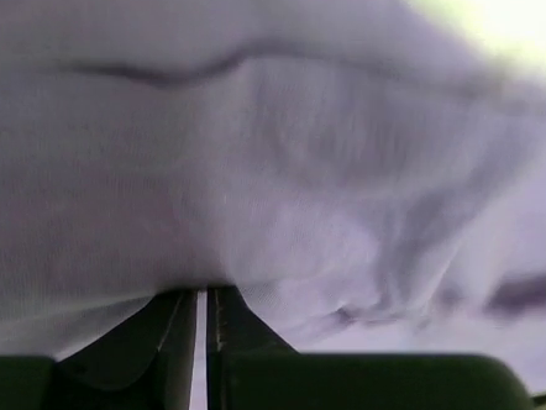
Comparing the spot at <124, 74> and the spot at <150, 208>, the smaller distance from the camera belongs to the spot at <124, 74>.
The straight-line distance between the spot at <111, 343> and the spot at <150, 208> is 4 cm.
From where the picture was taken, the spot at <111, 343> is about 8 cm away.
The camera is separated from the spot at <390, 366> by 3 cm.
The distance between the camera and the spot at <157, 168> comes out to 11 cm.
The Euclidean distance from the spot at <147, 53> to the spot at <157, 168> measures 3 cm.
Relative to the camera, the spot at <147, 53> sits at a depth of 9 cm.
